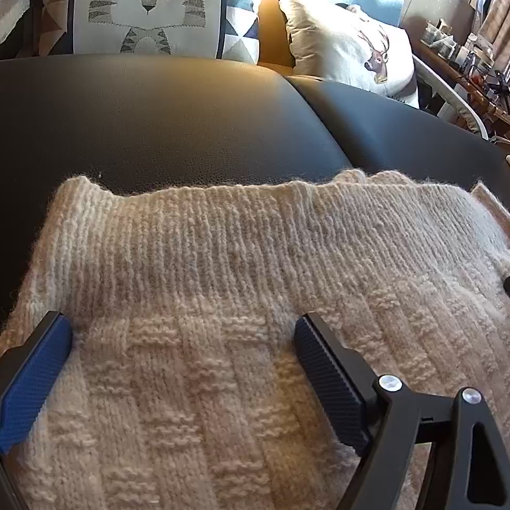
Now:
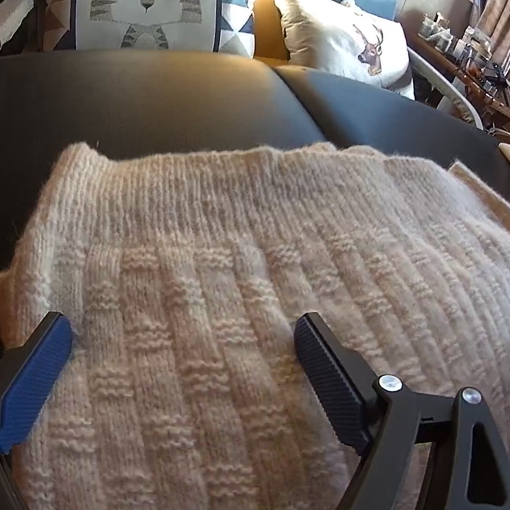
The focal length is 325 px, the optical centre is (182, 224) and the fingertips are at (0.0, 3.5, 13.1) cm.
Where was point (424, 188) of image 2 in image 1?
[455, 219]
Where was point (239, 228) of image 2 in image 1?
[272, 287]
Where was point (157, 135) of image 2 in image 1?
[162, 147]
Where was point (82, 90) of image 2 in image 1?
[80, 102]
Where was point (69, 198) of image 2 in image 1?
[66, 253]
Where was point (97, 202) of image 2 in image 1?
[100, 259]
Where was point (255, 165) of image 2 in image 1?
[288, 203]
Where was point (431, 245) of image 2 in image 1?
[466, 288]
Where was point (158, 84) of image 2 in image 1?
[164, 95]
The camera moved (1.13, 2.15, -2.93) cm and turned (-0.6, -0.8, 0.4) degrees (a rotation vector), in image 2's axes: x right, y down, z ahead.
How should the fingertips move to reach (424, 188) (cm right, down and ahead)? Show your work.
Match in image 1: (455, 219)
Lens distortion: too large to triangulate
Estimated depth ≈ 20.0 cm
Right of the camera ≈ 18.9 cm
Down from the camera ≈ -2.8 cm
Offset = (right, down, depth) − fingertips = (18.9, -2.8, 20.0) − (0.0, 3.5, 13.1) = (18.9, -6.3, 6.9) cm
Is that point where the fingertips would close? no
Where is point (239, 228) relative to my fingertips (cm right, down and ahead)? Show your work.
Match in image 1: (272, 287)
Lens distortion: small
Without the rotation = (272, 287) rotated by (0.6, 0.8, -0.4) degrees = (277, 283)
Parallax in y = 283 − 228 = 55 px
Pixels from centre = 283 − 224 = 59 px
Depth = (focal length × move down − pixels from centre × move ahead) ÷ parallax = (325 × 2.15 − 59 × (-2.93)) ÷ 55 = (698.75 − (-172.87)) ÷ 55 = 871.62 ÷ 55 = 15.8 cm
Right of the camera = (x − centre x) × depth ÷ focal length = (239 − 182) × 15.8 ÷ 325 = 2.8 cm
Down from the camera = (y − centre y) × depth ÷ focal length = (228 − 224) × 15.8 ÷ 325 = 0.2 cm
Offset = (right, down, depth) − fingertips = (2.8, 0.2, 15.8) − (0.0, 3.5, 13.1) = (2.8, -3.3, 2.7) cm
Is that point where the fingertips would close? no
